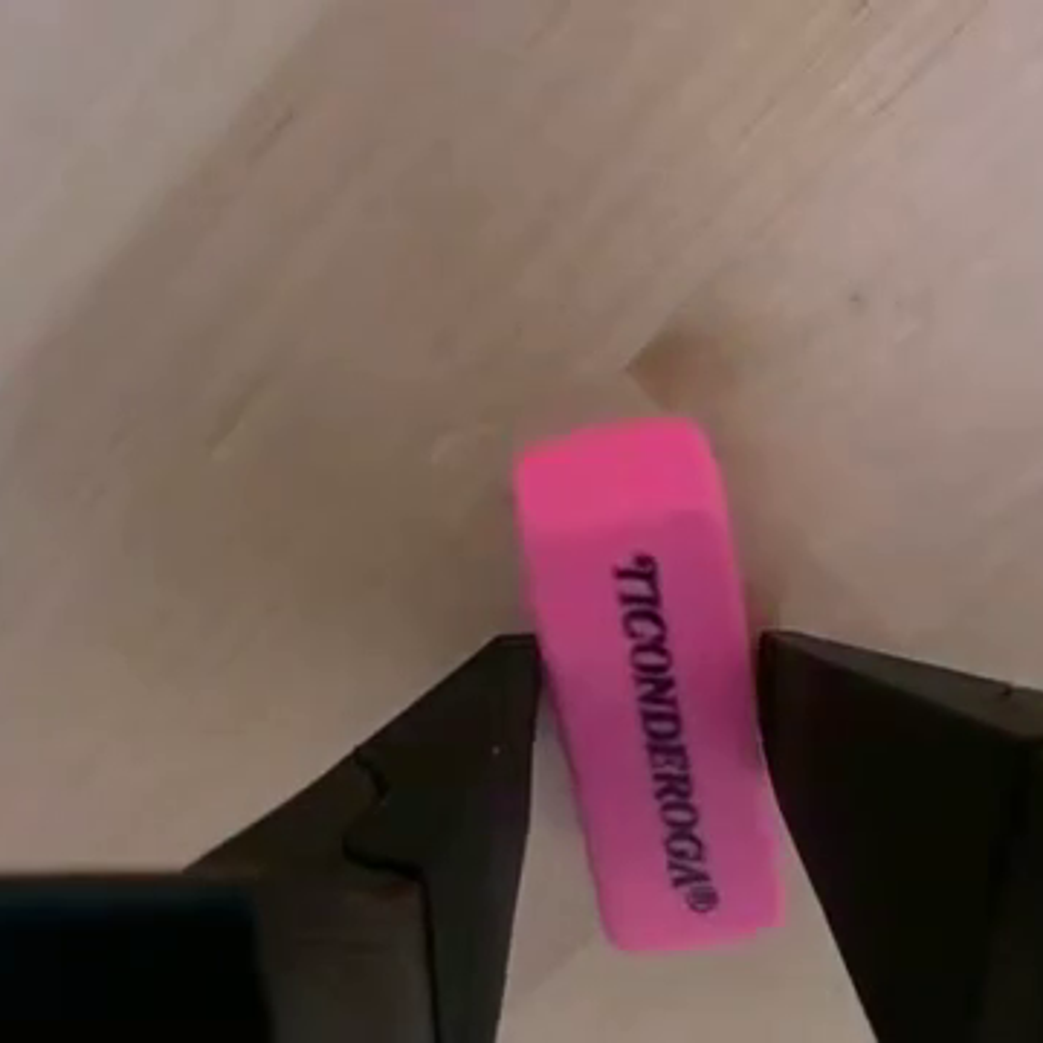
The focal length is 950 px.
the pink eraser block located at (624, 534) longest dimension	0.06 metres
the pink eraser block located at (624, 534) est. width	0.02 metres
